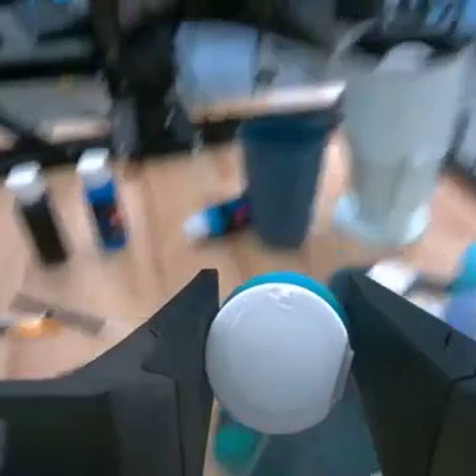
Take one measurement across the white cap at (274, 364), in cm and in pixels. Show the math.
True span ≈ 2.9 cm
Opposite edges: (255, 429), (298, 286)
Span in the image = √((298 − 255)² + (429 − 286)²) = 149 px
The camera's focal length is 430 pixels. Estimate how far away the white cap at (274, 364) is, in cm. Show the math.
Depth = focal length × true span ÷ span in the image = 430 × 2.9 ÷ 149 = 8.4 cm
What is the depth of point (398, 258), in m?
0.436
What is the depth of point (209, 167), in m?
0.598
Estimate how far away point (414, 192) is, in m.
0.398
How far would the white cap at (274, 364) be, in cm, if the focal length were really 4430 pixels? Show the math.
Depth = focal length × true span ÷ span in the image = 4430 × 2.9 ÷ 149 = 86.2 cm
